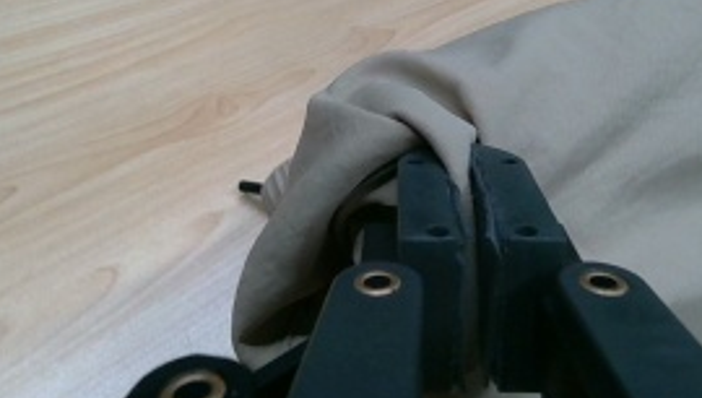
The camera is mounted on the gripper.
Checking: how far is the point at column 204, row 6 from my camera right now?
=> The depth at the point at column 204, row 6 is 361 mm.
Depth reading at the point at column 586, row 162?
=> From the lens, the point at column 586, row 162 is about 120 mm away.
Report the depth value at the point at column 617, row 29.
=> The depth of the point at column 617, row 29 is 141 mm.
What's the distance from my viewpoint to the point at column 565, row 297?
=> The point at column 565, row 297 appears at a camera distance of 68 mm.
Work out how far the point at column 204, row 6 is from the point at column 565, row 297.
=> Taking depth into account, the point at column 204, row 6 and the point at column 565, row 297 are 344 mm apart.
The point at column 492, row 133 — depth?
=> The distance between the camera and the point at column 492, row 133 comes out to 115 mm.
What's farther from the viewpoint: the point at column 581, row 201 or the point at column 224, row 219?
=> Seen from the camera, of the point at column 581, row 201 and the point at column 224, row 219 the further one is the point at column 224, row 219.
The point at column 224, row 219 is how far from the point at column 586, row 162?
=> The point at column 586, row 162 and the point at column 224, row 219 sit about 190 mm from each other.
